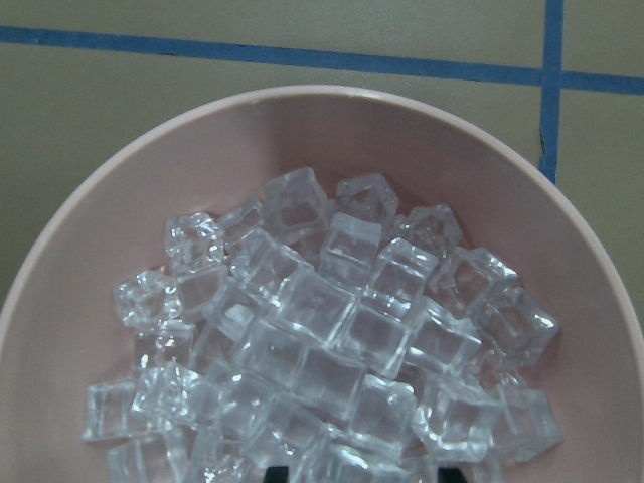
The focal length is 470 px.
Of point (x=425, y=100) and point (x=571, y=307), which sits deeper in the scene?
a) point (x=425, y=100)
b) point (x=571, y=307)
a)
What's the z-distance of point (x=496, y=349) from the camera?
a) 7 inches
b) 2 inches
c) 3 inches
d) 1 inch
a)
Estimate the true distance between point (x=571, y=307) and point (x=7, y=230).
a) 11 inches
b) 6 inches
a)
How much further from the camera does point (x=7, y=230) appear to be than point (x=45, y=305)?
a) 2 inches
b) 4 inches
b)
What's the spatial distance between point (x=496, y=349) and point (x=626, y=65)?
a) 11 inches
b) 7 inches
b)
